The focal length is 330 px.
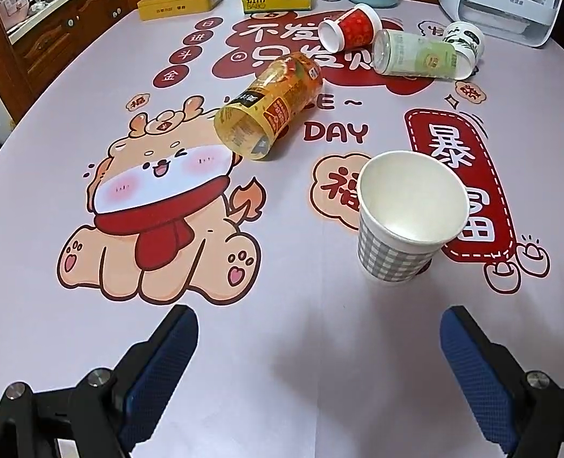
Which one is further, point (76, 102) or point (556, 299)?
point (76, 102)

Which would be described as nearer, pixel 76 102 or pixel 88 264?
pixel 88 264

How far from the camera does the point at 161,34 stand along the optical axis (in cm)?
53.9

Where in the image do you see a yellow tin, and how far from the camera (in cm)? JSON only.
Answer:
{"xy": [180, 0], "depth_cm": 56.7}

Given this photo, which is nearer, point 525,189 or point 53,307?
point 53,307

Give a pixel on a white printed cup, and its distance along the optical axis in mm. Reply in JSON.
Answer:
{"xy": [466, 42], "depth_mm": 363}

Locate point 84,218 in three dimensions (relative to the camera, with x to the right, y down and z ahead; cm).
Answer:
(-20.8, -1.0, 30.4)

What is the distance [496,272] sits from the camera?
0.243m

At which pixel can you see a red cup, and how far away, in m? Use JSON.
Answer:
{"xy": [352, 27], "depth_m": 0.402}

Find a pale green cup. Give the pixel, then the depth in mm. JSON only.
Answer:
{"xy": [417, 55], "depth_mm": 356}

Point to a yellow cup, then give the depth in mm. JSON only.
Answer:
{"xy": [269, 106], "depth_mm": 292}

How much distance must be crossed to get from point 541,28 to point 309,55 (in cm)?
53.9

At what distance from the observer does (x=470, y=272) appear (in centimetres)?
24.6

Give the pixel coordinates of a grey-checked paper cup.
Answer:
[404, 228]

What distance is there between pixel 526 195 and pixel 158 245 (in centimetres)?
37.4

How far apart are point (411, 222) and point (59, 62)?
167.0cm

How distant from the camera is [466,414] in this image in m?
0.186

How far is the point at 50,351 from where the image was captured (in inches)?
9.01

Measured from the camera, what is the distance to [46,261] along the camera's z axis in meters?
0.279

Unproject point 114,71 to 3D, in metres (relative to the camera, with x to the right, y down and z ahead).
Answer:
(-0.296, -0.265, 0.473)

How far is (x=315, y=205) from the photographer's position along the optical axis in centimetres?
29.3

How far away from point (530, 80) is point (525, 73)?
2.7 centimetres

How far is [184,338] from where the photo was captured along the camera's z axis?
10.5 cm
